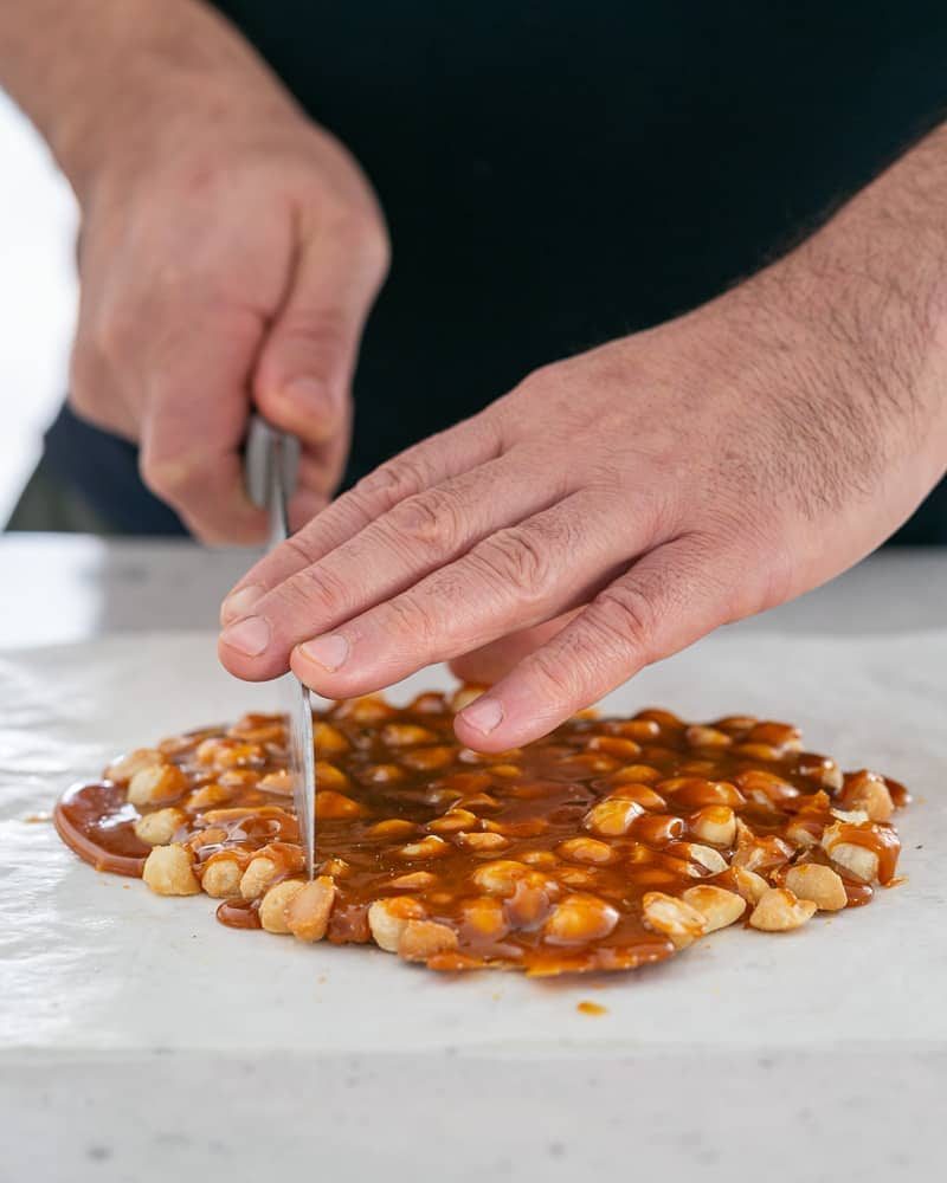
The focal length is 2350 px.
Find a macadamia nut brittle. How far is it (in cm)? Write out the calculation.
Pixel: (500, 835)
Edge pixels: (56, 818), (896, 841)
Size in pixels = √((896 - 56)² + (841 - 818)²) = 840 px
Real size ≈ 19.9 cm
Distance = focal length × real size / size in pixels = 2350 × 19.9 / 840 = 55.7 cm
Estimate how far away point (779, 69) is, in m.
0.774
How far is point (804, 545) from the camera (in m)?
0.564
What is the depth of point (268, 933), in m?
0.530
